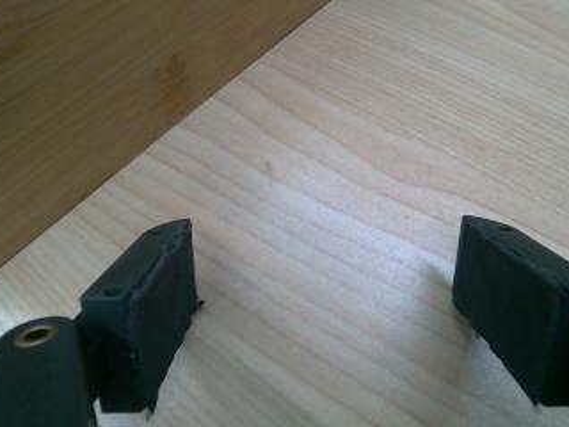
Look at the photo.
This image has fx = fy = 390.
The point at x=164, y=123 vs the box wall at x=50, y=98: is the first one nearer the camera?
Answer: No.
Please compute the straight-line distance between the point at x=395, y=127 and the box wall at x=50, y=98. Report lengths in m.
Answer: 0.103 metres.
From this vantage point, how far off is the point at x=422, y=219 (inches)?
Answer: 4.5 inches.
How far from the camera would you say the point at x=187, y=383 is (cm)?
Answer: 9.4 centimetres.
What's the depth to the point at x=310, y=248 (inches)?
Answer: 4.4 inches.
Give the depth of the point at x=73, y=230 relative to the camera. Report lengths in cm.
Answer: 11.6 centimetres.
